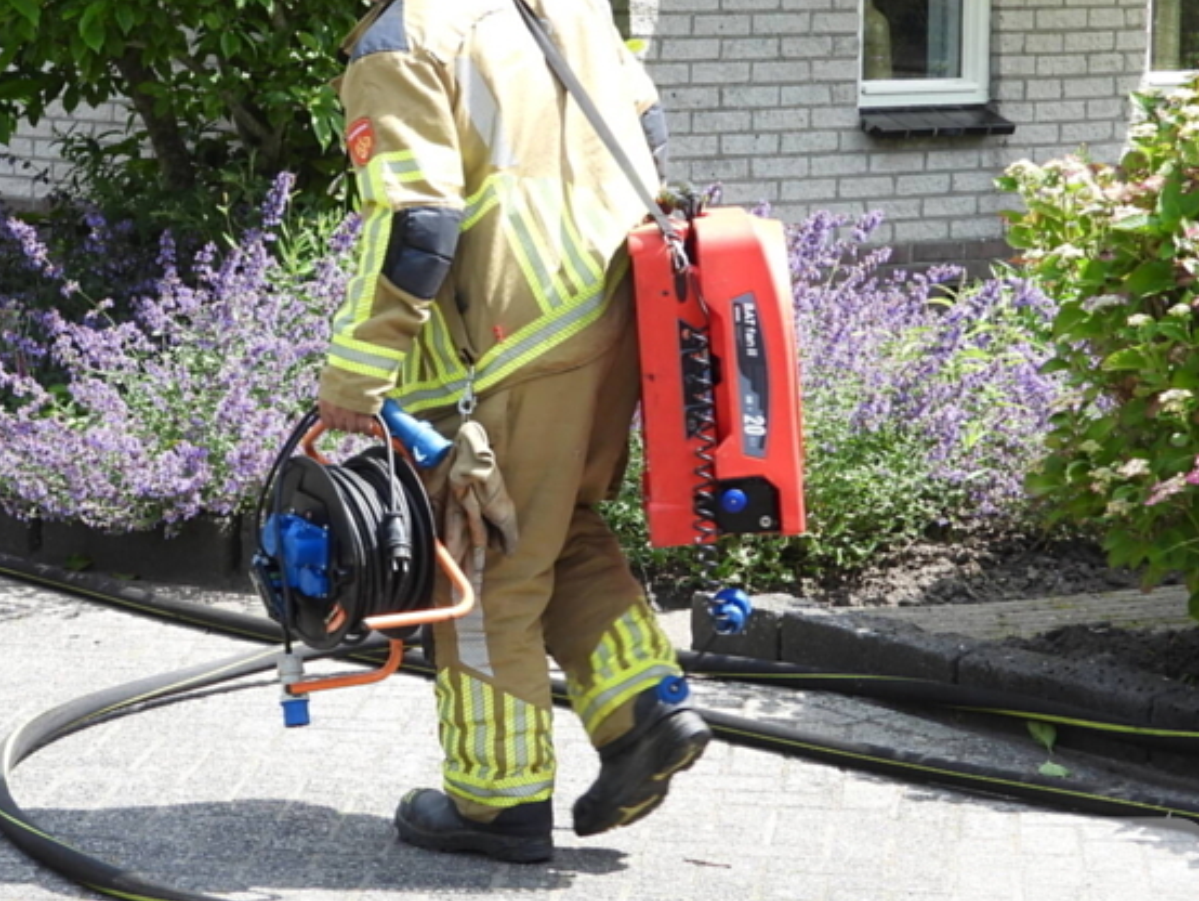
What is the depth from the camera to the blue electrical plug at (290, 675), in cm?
525.8
